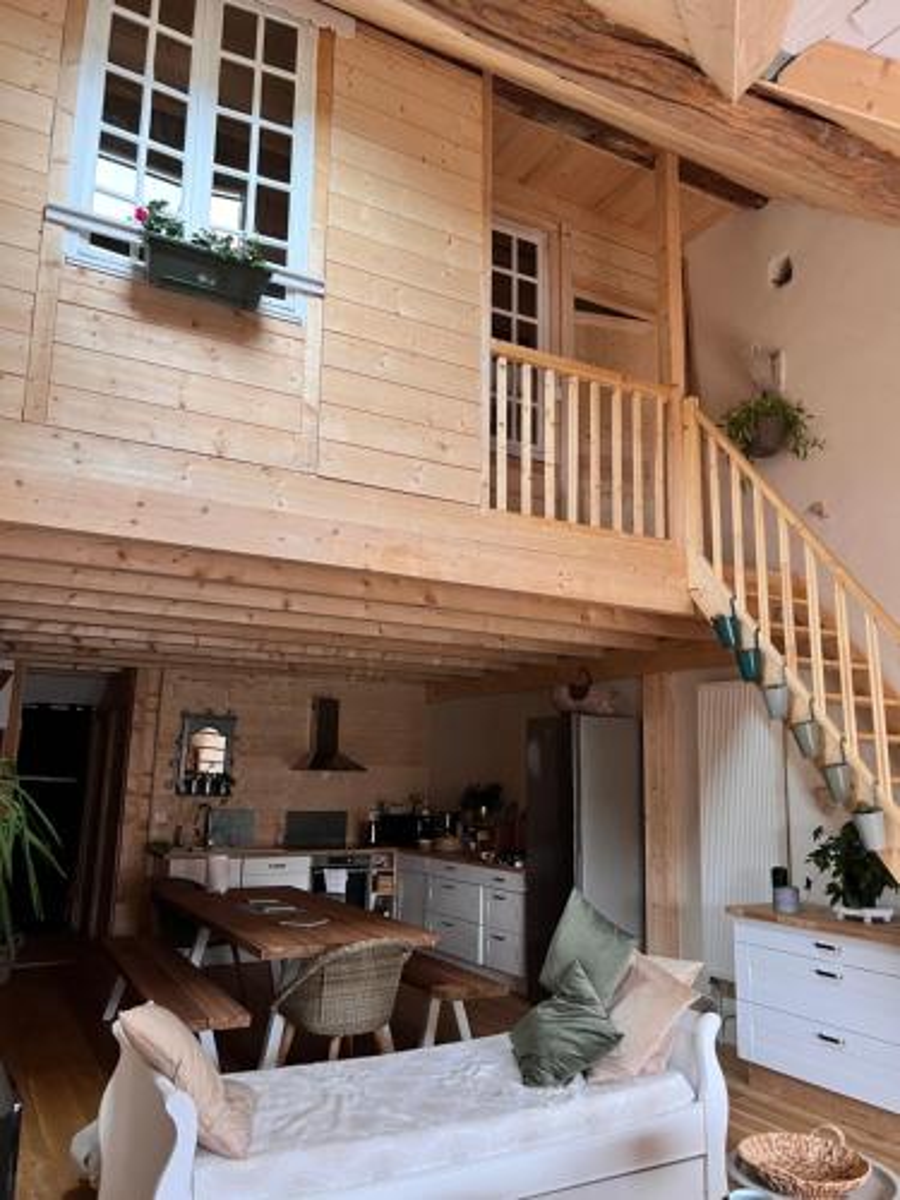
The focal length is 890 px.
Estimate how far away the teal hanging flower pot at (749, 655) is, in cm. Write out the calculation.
Edges: (747, 635), (756, 685)
Actual span ≈ 24.1 cm
Apparent span = √((756 - 747)² + (685 - 635)²) = 51 px
Distance = focal length × actual span / apparent span = 890 × 24.1 / 51 = 420.6 cm
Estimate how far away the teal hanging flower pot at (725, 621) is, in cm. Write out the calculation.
Edges: (729, 599), (740, 646)
Actual span ≈ 23.9 cm
Apparent span = √((740 - 729)² + (646 - 599)²) = 48 px
Distance = focal length × actual span / apparent span = 890 × 23.9 / 48 = 443.1 cm
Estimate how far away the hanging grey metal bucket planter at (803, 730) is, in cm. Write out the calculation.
Edges: (798, 711), (815, 760)
Actual span ≈ 23.5 cm
Apparent span = √((815 - 798)² + (760 - 711)²) = 52 px
Distance = focal length × actual span / apparent span = 890 × 23.5 / 52 = 402.2 cm
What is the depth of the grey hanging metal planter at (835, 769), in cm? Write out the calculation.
Edges: (830, 748), (844, 805)
Actual span ≈ 25.7 cm
Apparent span = √((844 - 830)² + (805 - 748)²) = 59 px
Distance = focal length × actual span / apparent span = 890 × 25.7 / 59 = 387.7 cm
